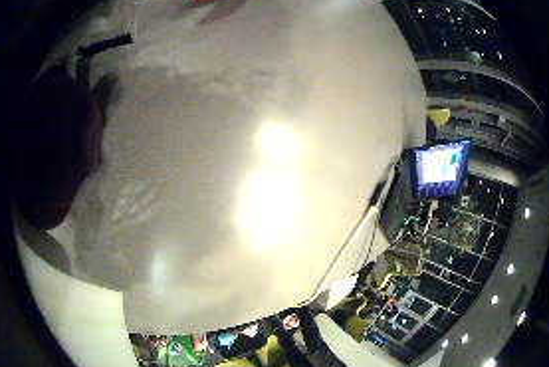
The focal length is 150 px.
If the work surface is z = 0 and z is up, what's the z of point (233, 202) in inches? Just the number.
0.0
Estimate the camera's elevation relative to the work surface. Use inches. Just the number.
5.2
